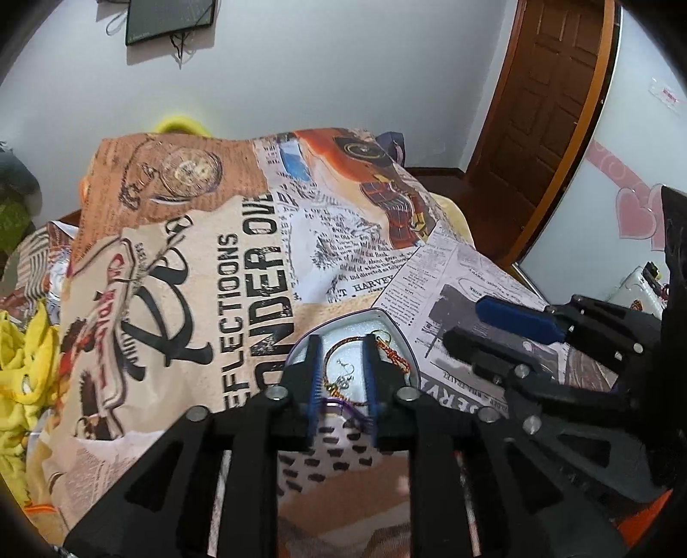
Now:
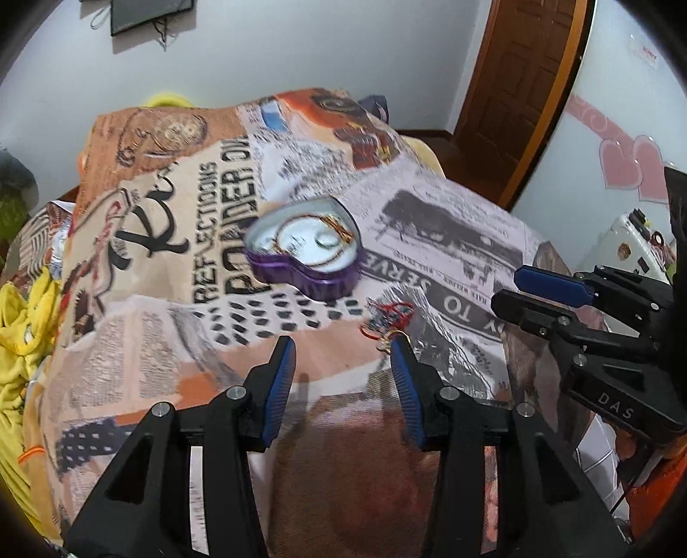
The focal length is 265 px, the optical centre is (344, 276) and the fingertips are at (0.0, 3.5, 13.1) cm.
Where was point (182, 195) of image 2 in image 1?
[198, 276]
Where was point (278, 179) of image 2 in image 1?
[313, 268]
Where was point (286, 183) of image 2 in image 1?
[322, 275]
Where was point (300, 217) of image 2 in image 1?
[348, 340]
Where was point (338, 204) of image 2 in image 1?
[386, 316]
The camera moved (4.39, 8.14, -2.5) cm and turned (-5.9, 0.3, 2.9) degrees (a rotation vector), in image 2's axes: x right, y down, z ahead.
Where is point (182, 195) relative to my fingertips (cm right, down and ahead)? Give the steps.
In image 1: (198, 276)
Lens distortion: too large to triangulate
Depth ≈ 26.1 cm
Right of the camera ≈ -19.2 cm
Down from the camera ≈ -9.7 cm
From the fingertips = (right, down, depth) − fingertips = (-19.2, -9.7, 26.1) − (0.0, 3.5, 13.1) = (-19.2, -13.2, 13.0) cm
If I closed now, would that point be between the fingertips? no
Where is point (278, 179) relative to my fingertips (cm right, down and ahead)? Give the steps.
In image 1: (313, 268)
Lens distortion: too large to triangulate
Depth ≈ 29.1 cm
Right of the camera ≈ -7.7 cm
Down from the camera ≈ -11.5 cm
From the fingertips = (right, down, depth) − fingertips = (-7.7, -11.5, 29.1) − (0.0, 3.5, 13.1) = (-7.7, -15.0, 16.0) cm
If I closed now, would that point be between the fingertips? no
